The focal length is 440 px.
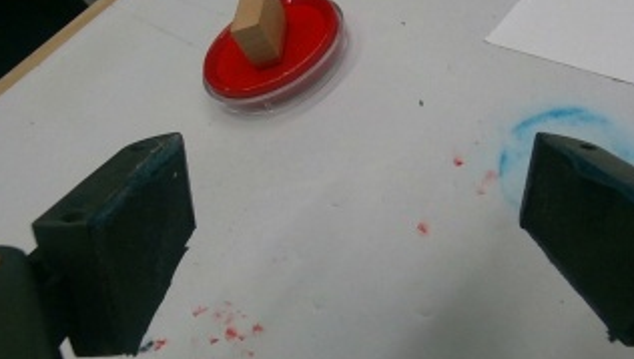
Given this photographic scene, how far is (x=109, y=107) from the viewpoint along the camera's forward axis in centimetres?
28.4

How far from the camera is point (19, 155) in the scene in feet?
0.96

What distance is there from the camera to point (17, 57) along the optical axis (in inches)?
60.94

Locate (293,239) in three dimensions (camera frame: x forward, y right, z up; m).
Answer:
(0.167, -0.009, -0.023)

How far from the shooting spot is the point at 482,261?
0.437ft

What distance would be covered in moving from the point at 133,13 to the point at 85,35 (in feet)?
0.17

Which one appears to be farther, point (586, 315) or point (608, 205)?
point (586, 315)

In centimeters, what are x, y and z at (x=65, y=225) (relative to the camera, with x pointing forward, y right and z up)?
(6.7, -3.8, -0.7)

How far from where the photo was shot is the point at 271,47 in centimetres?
20.6

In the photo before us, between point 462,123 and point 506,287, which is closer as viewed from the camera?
point 506,287

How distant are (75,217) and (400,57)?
0.543 feet

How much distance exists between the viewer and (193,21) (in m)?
0.31

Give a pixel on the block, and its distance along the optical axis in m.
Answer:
[257, 23], 0.196 m

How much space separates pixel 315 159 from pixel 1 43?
1.75m

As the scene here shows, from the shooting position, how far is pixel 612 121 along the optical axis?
0.467 feet

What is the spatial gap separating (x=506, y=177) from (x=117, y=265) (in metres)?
0.12

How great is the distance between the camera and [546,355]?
11.2cm

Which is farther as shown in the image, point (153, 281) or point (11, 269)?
point (153, 281)
